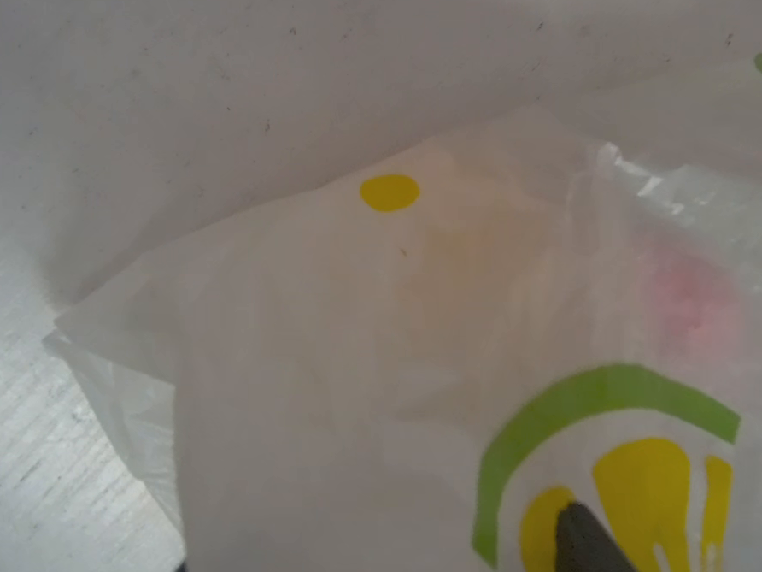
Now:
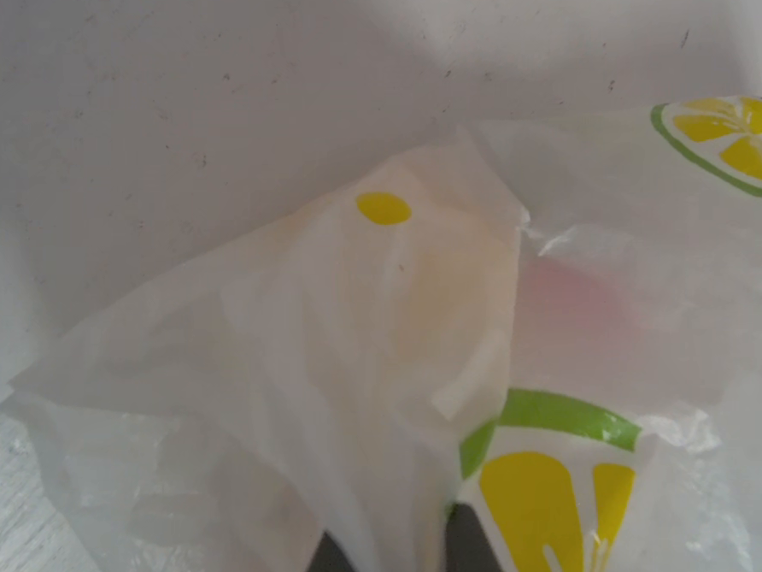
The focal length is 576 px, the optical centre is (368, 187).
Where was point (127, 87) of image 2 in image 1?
[186, 43]
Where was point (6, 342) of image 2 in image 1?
[66, 310]
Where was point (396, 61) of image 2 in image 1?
[483, 11]
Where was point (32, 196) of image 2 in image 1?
[89, 161]
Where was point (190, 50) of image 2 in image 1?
[254, 1]
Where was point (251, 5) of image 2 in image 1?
out of view
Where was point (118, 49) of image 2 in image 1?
[175, 0]
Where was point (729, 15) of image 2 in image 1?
out of view
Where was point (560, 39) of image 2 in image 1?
out of view
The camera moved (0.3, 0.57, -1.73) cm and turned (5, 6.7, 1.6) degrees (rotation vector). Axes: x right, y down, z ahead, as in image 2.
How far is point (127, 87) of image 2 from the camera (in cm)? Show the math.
Match in image 1: (186, 43)
Lens distortion: small, but non-square pixels can throw off triangulation
Estimated depth ≈ 15.3 cm
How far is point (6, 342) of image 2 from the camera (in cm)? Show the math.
Match in image 1: (66, 310)
Lens distortion: small, but non-square pixels can throw off triangulation
Estimated depth ≈ 14.5 cm
